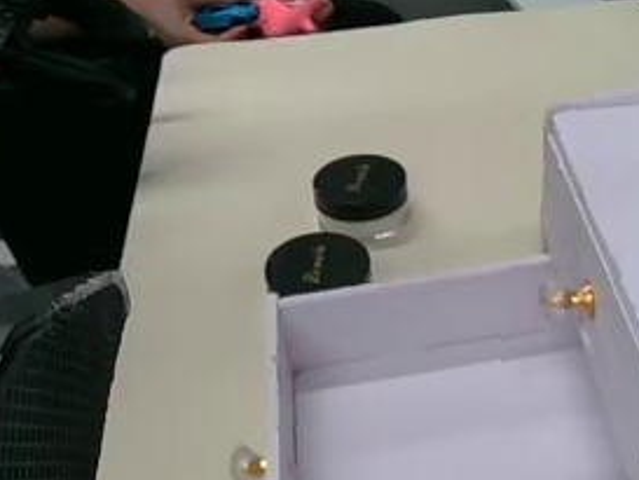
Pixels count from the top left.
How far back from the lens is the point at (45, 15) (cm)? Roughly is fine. 56
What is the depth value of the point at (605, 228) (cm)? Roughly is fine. 30
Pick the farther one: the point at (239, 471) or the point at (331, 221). point at (331, 221)
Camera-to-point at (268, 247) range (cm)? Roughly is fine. 52
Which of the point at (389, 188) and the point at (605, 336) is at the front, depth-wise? point at (605, 336)
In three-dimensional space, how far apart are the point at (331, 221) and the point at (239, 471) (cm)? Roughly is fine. 19
